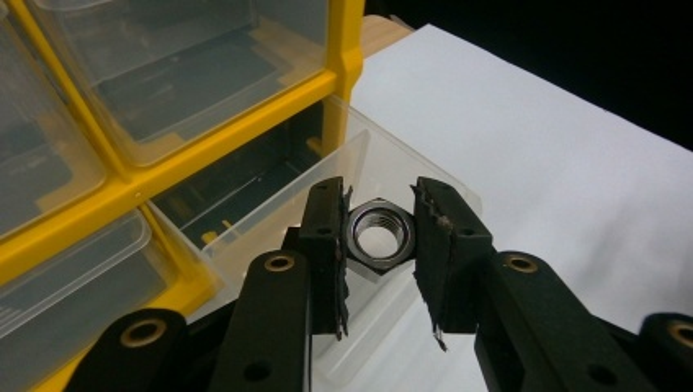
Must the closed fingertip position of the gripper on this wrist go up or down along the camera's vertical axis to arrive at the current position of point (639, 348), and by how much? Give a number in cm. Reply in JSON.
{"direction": "down", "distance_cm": 1.8}

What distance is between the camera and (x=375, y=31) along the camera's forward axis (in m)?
0.49

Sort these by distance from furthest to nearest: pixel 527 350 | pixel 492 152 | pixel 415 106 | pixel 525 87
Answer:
pixel 525 87 > pixel 415 106 > pixel 492 152 > pixel 527 350

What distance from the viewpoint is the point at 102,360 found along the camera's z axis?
52mm

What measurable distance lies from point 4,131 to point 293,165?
186 mm

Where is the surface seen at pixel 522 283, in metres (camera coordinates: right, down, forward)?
(0.032, 0.016, 0.064)

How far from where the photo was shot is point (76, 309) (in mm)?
170

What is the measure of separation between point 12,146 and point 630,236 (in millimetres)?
400

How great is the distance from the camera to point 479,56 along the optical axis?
45.6cm

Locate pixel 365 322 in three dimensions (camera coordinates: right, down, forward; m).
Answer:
(0.012, 0.084, 0.237)

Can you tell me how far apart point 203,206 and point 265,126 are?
3.82 inches

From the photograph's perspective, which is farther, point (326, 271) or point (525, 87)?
point (525, 87)

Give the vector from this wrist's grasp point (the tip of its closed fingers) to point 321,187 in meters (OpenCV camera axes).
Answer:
(-0.017, -0.010, -0.009)

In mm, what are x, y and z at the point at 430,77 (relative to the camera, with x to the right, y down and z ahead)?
(99, -140, 417)

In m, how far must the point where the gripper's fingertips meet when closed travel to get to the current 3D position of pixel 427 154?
0.24

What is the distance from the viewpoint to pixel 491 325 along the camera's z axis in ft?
0.23

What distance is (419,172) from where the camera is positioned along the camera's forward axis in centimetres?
19.9

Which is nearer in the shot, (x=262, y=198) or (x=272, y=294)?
(x=272, y=294)

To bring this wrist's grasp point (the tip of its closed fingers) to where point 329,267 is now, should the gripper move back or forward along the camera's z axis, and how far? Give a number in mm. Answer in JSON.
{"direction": "back", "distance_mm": 36}

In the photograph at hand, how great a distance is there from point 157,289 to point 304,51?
0.16 metres

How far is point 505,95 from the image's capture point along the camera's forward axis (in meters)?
0.41

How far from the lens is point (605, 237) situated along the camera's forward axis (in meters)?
0.30

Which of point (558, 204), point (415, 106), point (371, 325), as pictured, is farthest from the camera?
point (415, 106)

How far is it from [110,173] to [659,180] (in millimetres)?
450

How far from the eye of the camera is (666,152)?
0.37m

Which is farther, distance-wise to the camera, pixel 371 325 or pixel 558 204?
pixel 558 204

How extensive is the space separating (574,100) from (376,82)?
23.5cm
